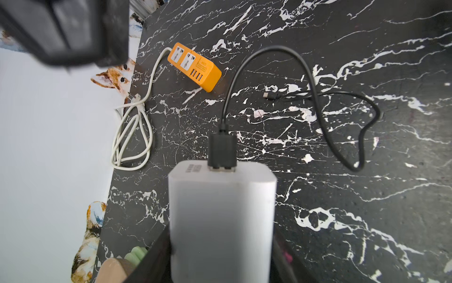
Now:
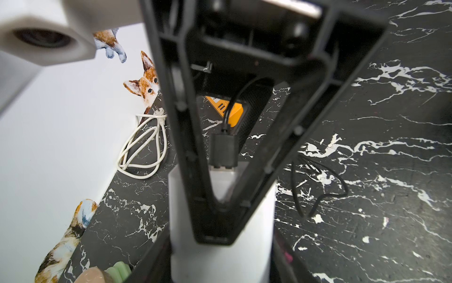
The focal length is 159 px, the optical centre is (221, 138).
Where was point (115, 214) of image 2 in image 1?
[123, 208]
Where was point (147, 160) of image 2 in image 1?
[137, 150]
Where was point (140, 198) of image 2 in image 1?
[141, 187]
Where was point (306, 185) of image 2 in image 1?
[292, 129]
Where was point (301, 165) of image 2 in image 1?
[284, 110]
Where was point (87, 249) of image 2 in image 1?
[108, 243]
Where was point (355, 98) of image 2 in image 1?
[332, 18]
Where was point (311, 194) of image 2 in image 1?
[298, 136]
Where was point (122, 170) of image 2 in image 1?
[118, 167]
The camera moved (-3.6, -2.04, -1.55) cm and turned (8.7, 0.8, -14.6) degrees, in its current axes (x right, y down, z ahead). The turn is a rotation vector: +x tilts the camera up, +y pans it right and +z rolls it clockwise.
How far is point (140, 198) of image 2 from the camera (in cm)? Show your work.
Match in image 1: (141, 187)
Lens distortion: small
With the camera's turn undone = (141, 187) rotated by (-8.7, -0.8, 14.6) degrees = (121, 191)
Parallax in x = 121 − 140 = -19 px
Pixels from centre = 121 − 221 = -100 px
Depth = (focal length × move right − pixels from centre × move ahead) / parallax = (159 × (-3.6) − (-100) × (-1.55)) / (-19) = (-572.4 − 155) / (-19) = -727.4 / (-19) = 38.3 cm
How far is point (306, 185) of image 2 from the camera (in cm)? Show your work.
Match in image 1: (292, 129)
Lens distortion: small
With the camera's turn undone = (292, 129) rotated by (-8.7, -0.8, 14.6) degrees = (287, 171)
Parallax in x = 287 − 306 = -19 px
Pixels from centre = 287 − 221 = 66 px
Depth = (focal length × move right − pixels from centre × move ahead) / parallax = (159 × (-3.6) − 66 × (-1.55)) / (-19) = (-572.4 − (-102.3)) / (-19) = -470.1 / (-19) = 24.7 cm
